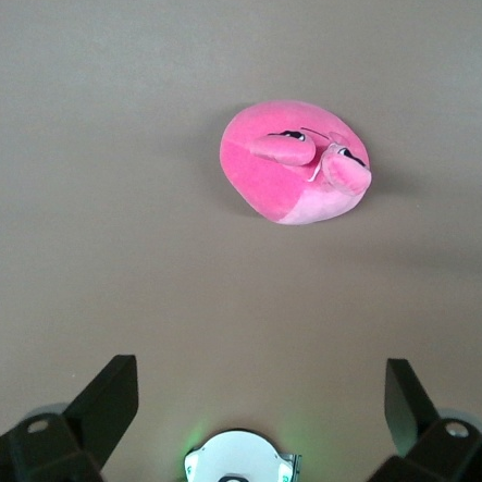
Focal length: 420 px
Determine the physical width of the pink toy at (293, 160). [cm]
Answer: 16.7 cm.
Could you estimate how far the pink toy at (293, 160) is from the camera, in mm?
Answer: 401 mm.
